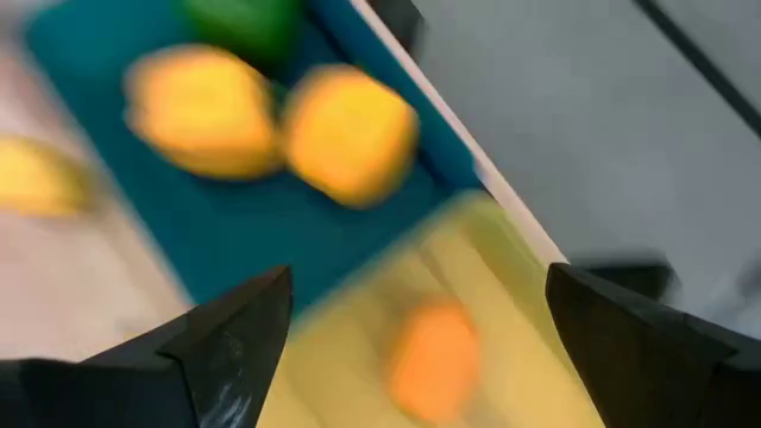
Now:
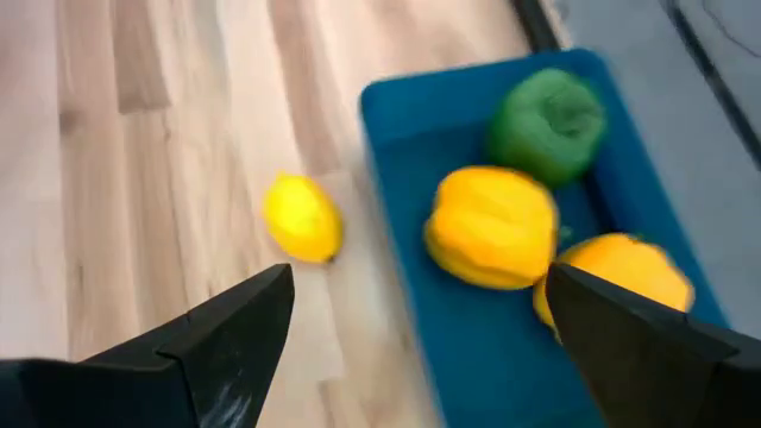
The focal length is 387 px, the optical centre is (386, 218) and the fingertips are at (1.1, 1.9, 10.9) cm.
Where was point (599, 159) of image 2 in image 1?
[311, 2]
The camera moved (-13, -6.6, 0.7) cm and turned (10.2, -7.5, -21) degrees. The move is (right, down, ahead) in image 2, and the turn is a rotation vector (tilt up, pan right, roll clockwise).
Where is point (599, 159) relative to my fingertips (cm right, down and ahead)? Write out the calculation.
Same point in image 1: (311, 2)
Lens distortion: small
With the camera's turn undone = (311, 2) rotated by (-10.2, 7.5, 21) degrees = (429, 82)
Parallax in x = 429 − 599 = -170 px
Pixels from centre = 429 − 386 = 43 px
Depth = (focal length × move right − pixels from centre × move ahead) / parallax = (387 × (-13) − 43 × 0.7) / (-170) = (-5031 − 30.1) / (-170) = -5061.1 / (-170) = 29.8 cm
Right of the camera ≈ 16.6 cm
Down from the camera ≈ -4.6 cm
From the fingertips = (right, down, depth) − fingertips = (16.6, -4.6, 29.8) − (1.1, 1.9, 10.9) = (15.5, -6.5, 18.9) cm
Is that point where the fingertips would close? no
